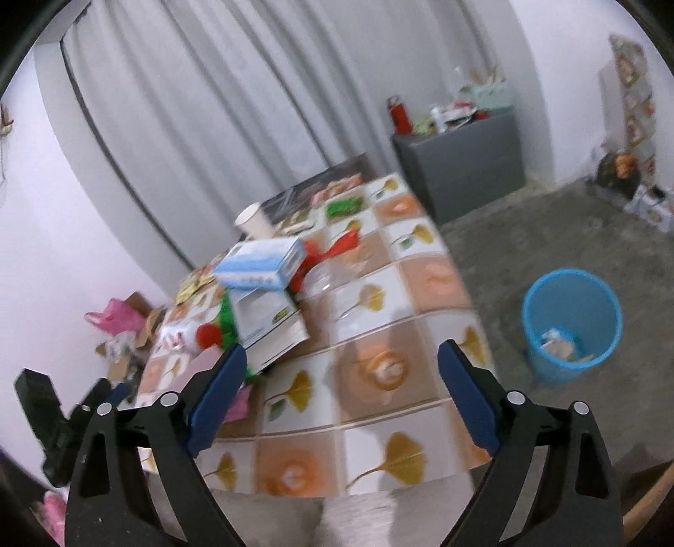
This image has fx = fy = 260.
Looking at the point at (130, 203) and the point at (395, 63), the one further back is the point at (130, 203).
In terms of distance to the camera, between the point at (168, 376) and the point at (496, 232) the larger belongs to the point at (496, 232).
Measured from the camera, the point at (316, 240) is 49.4 cm away.
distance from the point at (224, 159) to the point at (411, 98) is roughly 95.8 cm
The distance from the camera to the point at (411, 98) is 101.5 cm.
